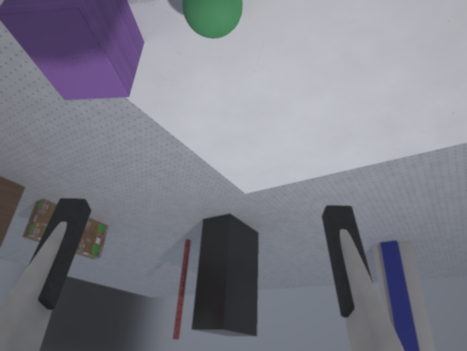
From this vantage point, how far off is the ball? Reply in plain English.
8.6in from the camera.
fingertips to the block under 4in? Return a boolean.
false
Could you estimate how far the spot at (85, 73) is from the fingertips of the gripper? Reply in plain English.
Around 6.6in, I'd say.
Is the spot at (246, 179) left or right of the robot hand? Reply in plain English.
I'd say right.
